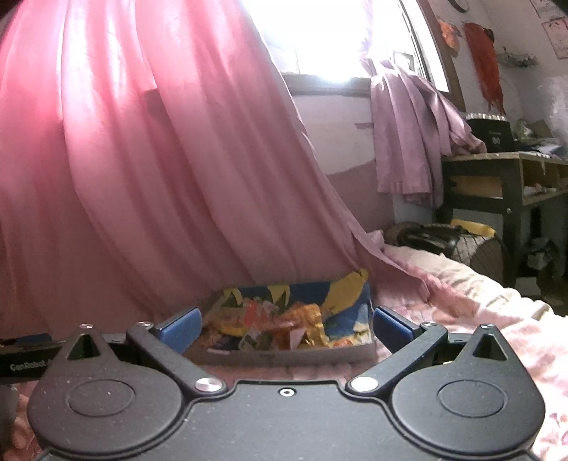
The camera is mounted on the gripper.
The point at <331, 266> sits 61.8 centimeters from the camera.
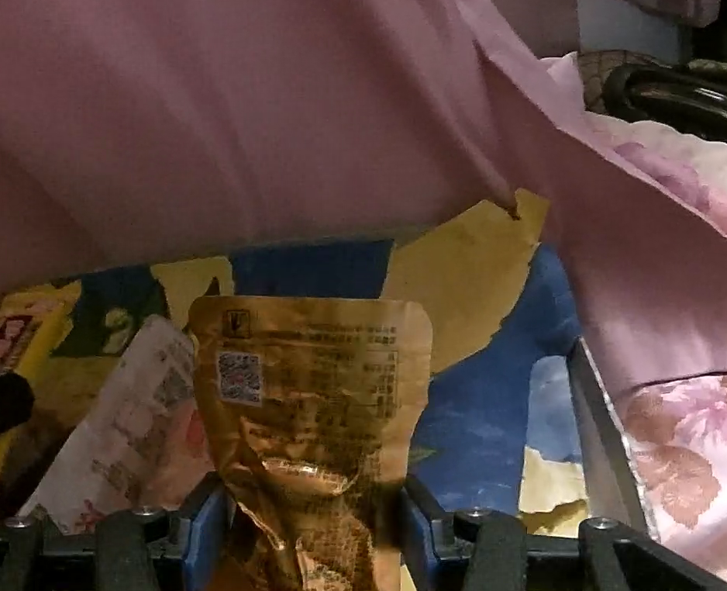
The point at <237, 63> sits 30.2 centimeters from the camera.
